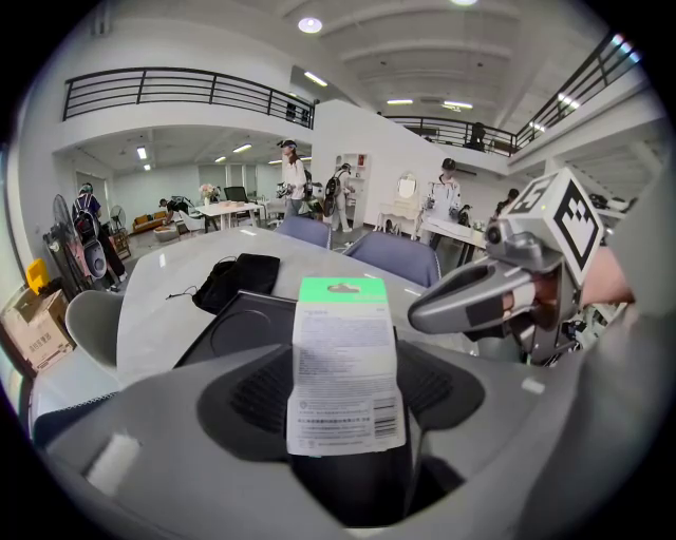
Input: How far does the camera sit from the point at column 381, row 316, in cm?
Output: 10.0 centimetres
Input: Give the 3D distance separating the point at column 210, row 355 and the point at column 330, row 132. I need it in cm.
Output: 488.1 centimetres
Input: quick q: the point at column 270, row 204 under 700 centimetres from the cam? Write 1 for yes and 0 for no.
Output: 1
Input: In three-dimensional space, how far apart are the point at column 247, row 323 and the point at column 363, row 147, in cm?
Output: 432.0 centimetres
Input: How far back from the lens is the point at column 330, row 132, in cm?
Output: 337.8 centimetres
